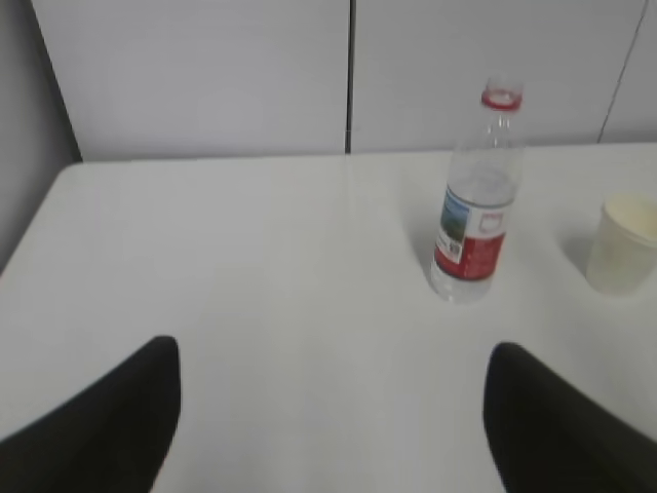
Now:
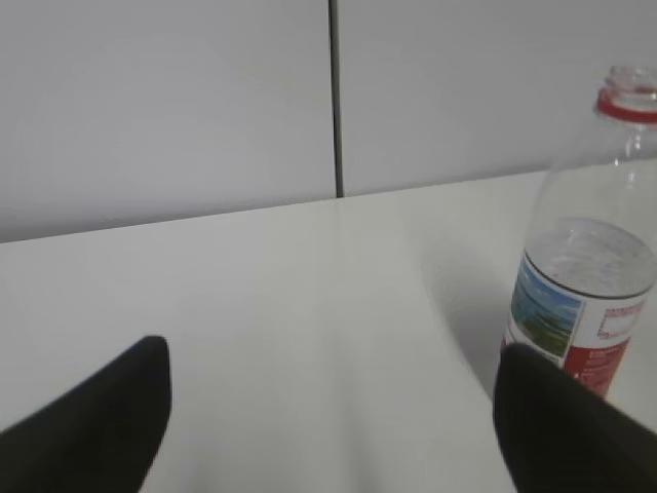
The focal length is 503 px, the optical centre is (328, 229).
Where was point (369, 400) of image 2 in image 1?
[351, 274]
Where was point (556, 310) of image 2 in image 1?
[458, 214]
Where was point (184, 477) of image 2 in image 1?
[238, 301]
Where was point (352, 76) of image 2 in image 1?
[363, 65]
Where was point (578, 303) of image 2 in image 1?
[468, 209]
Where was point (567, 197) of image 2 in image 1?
[467, 150]
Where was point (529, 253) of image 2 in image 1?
[448, 183]
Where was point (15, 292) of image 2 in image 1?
[120, 197]
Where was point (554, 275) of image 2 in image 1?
[457, 193]
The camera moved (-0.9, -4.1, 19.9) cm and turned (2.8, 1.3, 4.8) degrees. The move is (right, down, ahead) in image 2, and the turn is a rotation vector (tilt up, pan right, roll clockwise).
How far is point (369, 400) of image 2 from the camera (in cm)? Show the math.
Match in image 1: (351, 274)
Lens distortion: small
Without the rotation = (351, 274) rotated by (-2.8, -1.3, -4.8) degrees = (344, 297)
Shift in y = 297 − 400 = -103 px
Pixels from centre = 297 − 229 = 68 px
Depth = (focal length × move down − pixels from centre × move ahead) ÷ shift = (503 × (-4.1) − 68 × 19.9) ÷ (-103) = (-2062.3 − 1353.2) ÷ (-103) = -3415.5 ÷ (-103) = 33.2 cm
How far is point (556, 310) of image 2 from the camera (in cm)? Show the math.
Match in image 1: (458, 214)
Lens distortion: small
Without the rotation = (458, 214) rotated by (-2.8, -1.3, -4.8) degrees = (445, 228)
Shift in x = 445 − 556 = -111 px
Pixels from centre = 445 − 328 = 117 px
Depth = (focal length × move right − pixels from centre × move ahead) ÷ shift = (503 × (-0.9) − 117 × 19.9) ÷ (-111) = (-452.7 − 2328.3) ÷ (-111) = -2781 ÷ (-111) = 25.1 cm
